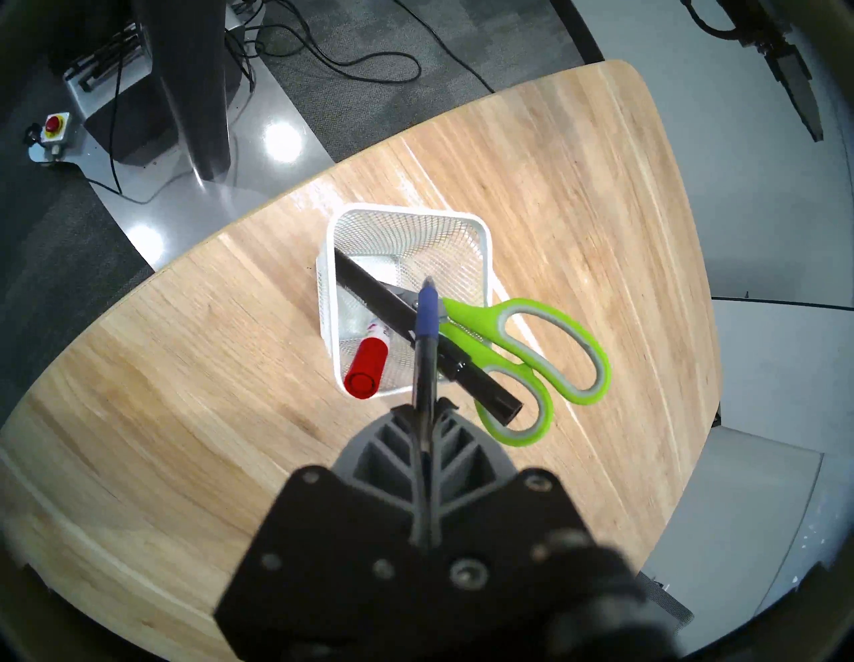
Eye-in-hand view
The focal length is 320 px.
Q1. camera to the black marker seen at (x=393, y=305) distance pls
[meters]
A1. Approximately 0.19 m.

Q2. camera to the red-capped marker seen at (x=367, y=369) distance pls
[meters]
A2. Approximately 0.16 m.

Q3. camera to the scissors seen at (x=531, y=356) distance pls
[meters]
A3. Approximately 0.17 m.

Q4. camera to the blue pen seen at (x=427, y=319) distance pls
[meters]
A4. Approximately 0.15 m.

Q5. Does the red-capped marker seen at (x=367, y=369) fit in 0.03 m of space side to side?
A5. yes

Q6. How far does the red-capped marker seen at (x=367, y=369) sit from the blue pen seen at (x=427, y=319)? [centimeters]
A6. The distance is about 4 cm.

